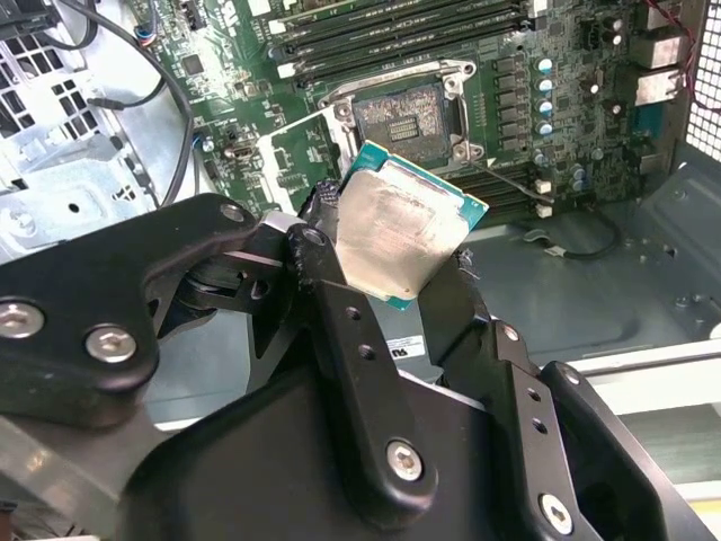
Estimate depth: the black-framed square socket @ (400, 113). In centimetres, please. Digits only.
29.3
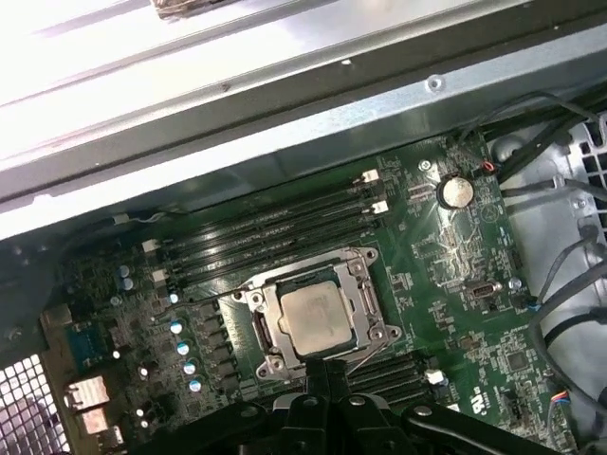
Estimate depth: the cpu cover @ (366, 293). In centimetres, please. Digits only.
24.8
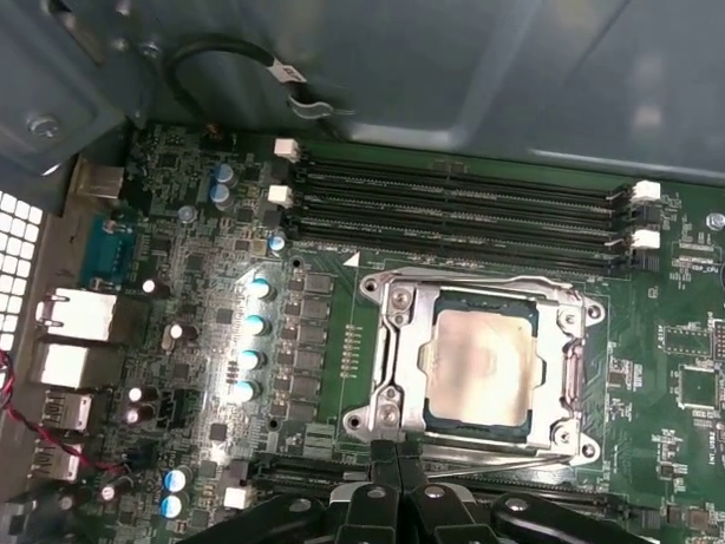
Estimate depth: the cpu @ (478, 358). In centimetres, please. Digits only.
18.3
